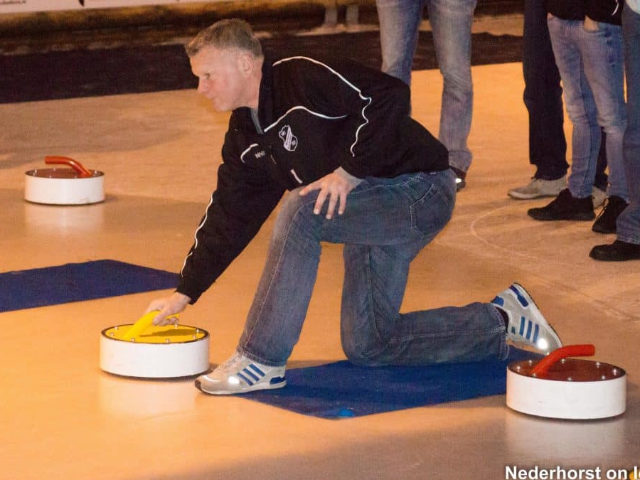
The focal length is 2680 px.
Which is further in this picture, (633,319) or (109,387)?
(633,319)

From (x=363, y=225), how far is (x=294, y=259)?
0.24 meters

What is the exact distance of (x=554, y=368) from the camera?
7015mm

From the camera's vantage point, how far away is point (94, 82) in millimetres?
19245

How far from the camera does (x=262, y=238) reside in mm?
10979

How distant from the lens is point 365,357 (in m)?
7.58

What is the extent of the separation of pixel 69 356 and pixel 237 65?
51.7 inches

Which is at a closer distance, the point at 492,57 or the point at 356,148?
the point at 356,148

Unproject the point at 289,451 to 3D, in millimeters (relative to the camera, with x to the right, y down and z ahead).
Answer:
(-73, 499, 6318)

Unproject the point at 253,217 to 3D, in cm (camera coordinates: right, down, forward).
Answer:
(-18, -6, 743)

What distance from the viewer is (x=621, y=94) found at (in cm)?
1085

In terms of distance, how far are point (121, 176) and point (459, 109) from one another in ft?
6.18

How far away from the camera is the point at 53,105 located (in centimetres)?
1725

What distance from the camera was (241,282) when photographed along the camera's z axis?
955 centimetres

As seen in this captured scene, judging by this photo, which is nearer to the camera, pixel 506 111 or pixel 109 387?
pixel 109 387

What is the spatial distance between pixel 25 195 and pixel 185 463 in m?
6.21

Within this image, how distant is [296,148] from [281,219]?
20 centimetres

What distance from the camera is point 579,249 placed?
10.5m

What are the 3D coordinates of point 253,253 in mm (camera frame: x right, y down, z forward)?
(-259, 53, 10448)

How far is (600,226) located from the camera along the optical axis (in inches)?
432

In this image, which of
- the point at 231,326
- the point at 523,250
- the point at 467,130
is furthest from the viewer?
the point at 467,130

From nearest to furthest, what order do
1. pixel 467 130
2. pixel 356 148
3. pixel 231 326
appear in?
1. pixel 356 148
2. pixel 231 326
3. pixel 467 130

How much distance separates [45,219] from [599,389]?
5104 millimetres
